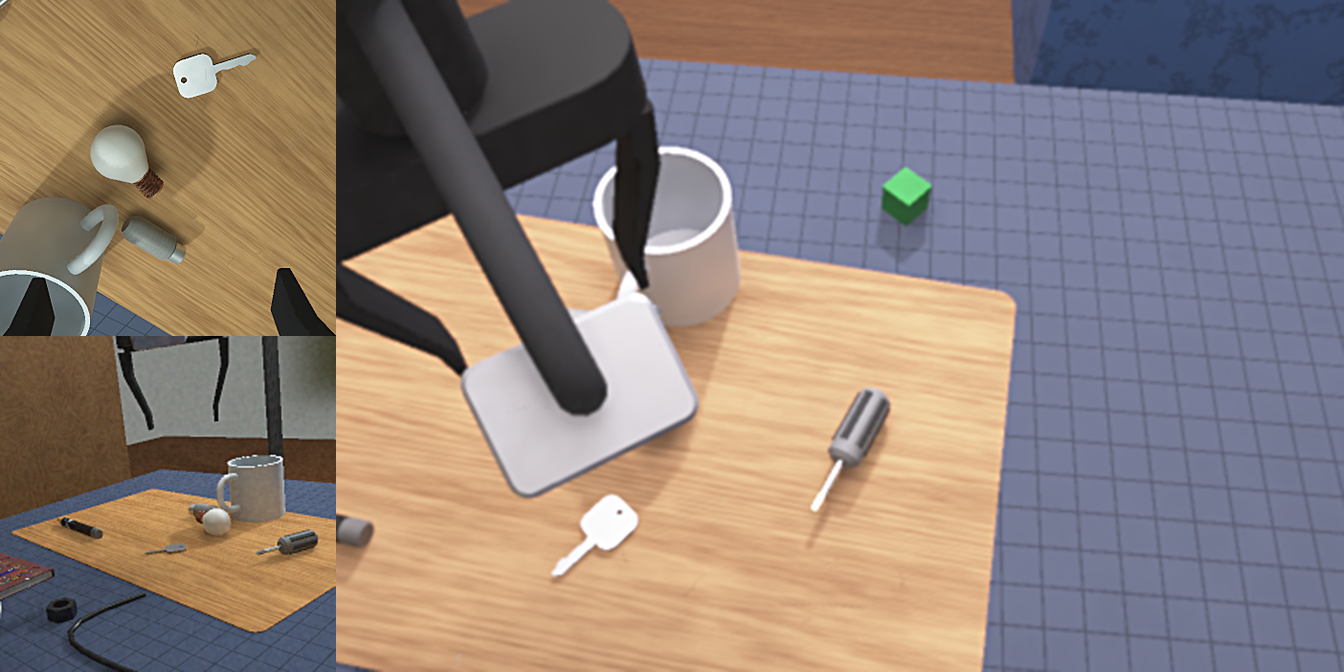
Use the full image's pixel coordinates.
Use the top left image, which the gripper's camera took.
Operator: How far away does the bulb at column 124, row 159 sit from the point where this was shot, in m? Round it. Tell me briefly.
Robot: Close to 0.24 m.
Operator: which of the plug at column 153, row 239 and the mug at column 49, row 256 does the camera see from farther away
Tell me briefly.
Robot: The plug.
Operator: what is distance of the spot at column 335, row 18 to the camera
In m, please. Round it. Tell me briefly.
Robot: Estimated at 0.23 m.
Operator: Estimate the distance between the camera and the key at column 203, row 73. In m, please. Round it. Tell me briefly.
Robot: Close to 0.24 m.
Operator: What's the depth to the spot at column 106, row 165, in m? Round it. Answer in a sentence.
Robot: It's about 0.24 m away.
